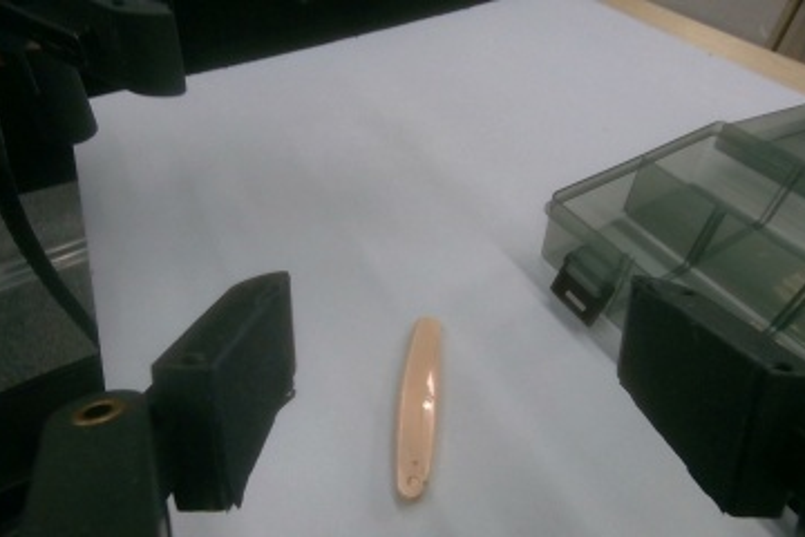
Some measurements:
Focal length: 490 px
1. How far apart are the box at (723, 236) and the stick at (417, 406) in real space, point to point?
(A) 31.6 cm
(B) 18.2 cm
(B)
